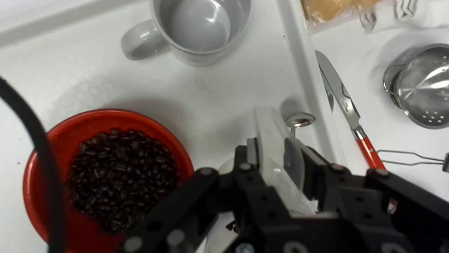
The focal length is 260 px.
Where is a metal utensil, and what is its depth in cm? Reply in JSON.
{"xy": [300, 120], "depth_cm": 31.0}
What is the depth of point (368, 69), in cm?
32.3
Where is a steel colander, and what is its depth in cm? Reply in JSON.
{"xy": [429, 84], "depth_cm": 30.8}
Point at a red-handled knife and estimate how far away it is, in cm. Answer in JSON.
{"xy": [369, 153], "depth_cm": 33.2}
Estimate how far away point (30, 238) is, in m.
0.303
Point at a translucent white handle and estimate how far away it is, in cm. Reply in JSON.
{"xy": [268, 121], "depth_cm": 17.1}
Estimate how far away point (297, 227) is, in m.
0.081
